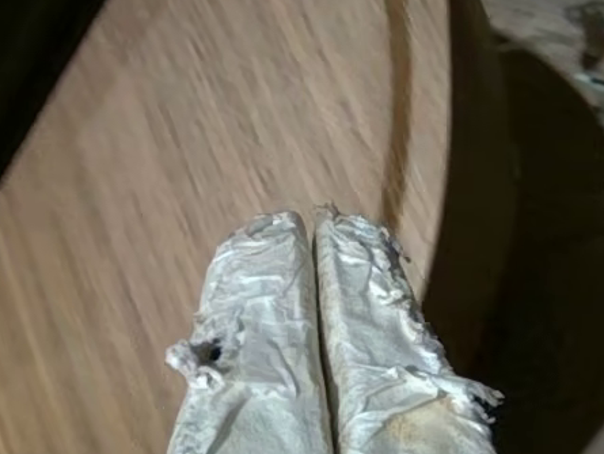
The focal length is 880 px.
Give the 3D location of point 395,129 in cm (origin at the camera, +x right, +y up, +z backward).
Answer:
(2.4, 2.5, -23.5)

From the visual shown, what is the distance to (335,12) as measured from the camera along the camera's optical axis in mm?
243

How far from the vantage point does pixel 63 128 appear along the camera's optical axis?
10.78 inches

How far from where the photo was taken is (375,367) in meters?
0.092

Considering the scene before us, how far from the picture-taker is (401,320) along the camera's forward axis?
99 mm

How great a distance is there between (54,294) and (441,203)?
4.94 inches

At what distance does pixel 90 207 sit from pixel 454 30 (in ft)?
0.393

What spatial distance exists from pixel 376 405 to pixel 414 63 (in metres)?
0.159

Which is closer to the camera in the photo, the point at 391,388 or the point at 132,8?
the point at 391,388

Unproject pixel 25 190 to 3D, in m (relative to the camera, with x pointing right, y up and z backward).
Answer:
(-0.091, 0.011, -0.278)

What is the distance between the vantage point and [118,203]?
0.871 feet

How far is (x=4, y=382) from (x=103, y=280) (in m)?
0.050

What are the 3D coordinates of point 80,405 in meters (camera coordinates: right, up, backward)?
(-0.070, -0.056, -0.264)

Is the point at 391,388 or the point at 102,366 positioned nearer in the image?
the point at 391,388

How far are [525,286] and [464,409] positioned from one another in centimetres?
72.9

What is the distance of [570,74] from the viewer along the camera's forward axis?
78.2 cm

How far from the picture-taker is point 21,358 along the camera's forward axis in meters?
0.274

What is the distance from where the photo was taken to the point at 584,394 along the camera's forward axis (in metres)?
0.775

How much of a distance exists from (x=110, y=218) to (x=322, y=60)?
0.080 meters

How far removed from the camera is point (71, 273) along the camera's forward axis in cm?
27.0
